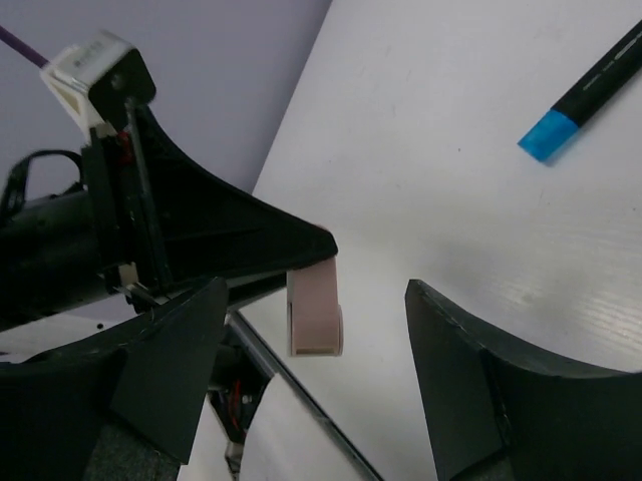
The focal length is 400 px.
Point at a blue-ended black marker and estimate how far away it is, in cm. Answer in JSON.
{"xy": [618, 65], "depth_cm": 25.0}
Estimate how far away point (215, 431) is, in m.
0.567
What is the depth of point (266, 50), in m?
0.799
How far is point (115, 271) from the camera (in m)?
0.162
